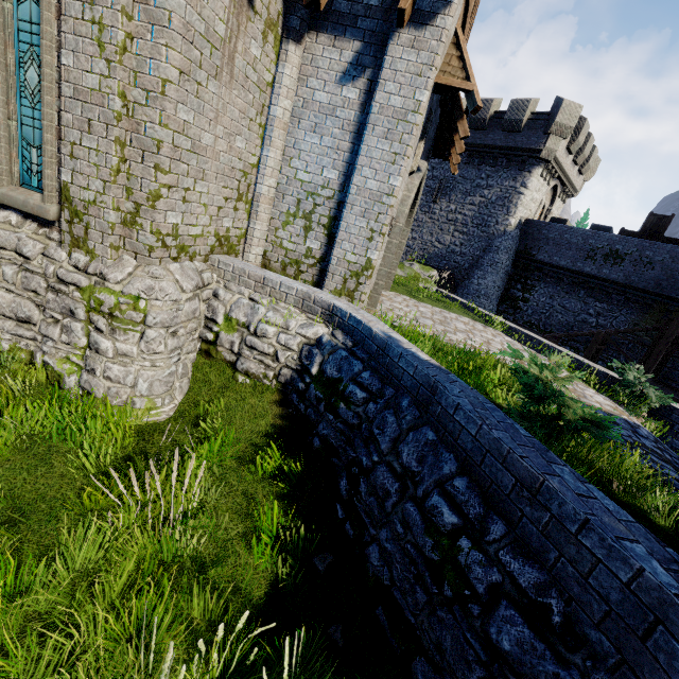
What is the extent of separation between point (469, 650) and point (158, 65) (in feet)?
23.7

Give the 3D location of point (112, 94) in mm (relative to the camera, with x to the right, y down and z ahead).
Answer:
(-3052, -3295, 4574)

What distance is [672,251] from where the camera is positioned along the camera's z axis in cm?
1859

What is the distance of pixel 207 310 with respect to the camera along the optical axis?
6414mm

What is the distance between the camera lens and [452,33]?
21.4ft

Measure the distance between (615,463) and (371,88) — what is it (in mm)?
7354

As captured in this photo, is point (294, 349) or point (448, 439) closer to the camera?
point (448, 439)

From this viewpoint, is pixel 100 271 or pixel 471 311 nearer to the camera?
pixel 100 271

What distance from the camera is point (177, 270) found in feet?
18.9

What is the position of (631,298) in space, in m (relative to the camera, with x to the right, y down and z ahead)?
(17.43, -2.44, 20.25)

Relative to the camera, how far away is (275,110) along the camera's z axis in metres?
6.87

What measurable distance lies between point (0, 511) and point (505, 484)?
5346mm

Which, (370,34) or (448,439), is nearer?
(448,439)

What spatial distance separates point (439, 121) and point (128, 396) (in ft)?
37.1

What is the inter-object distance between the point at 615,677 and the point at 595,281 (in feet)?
81.1

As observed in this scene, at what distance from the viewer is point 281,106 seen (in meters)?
6.86

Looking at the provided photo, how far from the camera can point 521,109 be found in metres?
22.1

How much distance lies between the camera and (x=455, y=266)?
2672 cm

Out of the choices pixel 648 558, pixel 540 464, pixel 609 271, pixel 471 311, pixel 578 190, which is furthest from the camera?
pixel 578 190

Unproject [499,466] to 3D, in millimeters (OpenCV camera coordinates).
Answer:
(1424, 1131, 3027)

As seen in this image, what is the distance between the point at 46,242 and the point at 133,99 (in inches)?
110

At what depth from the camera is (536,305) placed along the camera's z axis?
24.5m

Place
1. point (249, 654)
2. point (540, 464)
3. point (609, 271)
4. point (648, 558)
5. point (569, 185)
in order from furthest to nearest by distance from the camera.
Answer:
point (569, 185) → point (609, 271) → point (249, 654) → point (540, 464) → point (648, 558)
